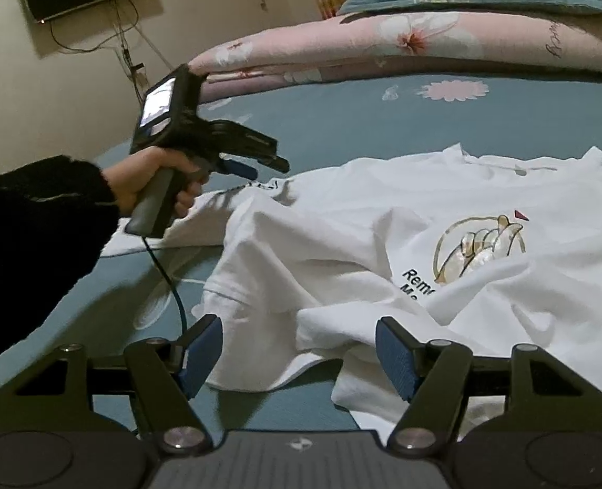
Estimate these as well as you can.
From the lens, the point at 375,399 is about 8.8 inches away.
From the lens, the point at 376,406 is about 8.7 inches away.
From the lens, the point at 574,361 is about 7.6 inches away.
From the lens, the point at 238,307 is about 9.4 inches away.
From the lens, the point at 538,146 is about 16.7 inches away.
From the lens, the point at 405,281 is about 12.1 inches away.
